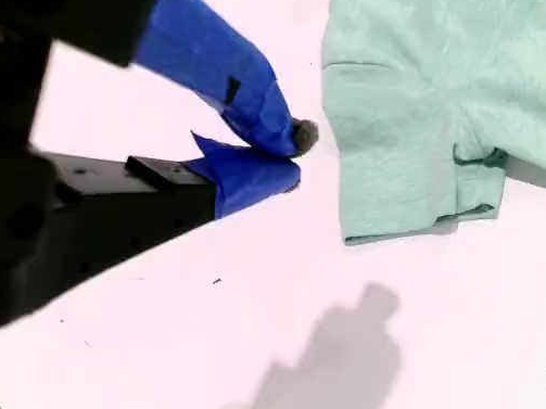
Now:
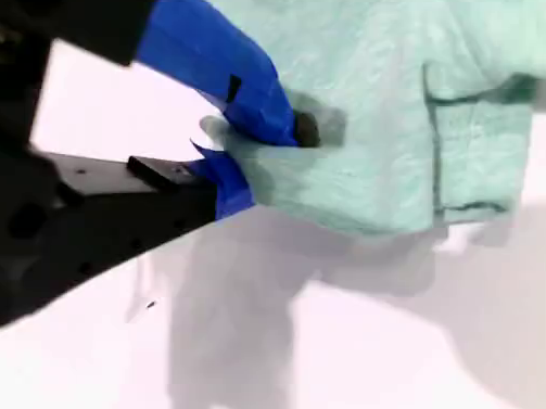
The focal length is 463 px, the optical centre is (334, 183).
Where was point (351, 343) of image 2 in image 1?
[328, 269]
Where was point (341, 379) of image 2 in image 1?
[322, 290]
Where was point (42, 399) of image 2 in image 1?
[96, 352]
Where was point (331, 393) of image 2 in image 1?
[316, 299]
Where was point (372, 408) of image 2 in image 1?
[338, 302]
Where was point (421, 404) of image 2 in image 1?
[364, 294]
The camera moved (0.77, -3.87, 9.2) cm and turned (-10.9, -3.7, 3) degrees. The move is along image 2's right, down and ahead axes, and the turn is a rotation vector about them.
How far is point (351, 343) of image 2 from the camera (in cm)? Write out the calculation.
Same point in image 1: (328, 269)
Lens distortion: too large to triangulate
Depth ≈ 10.8 cm
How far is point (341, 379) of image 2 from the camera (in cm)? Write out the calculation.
Same point in image 1: (322, 290)
Lens distortion: too large to triangulate
Depth ≈ 10.9 cm
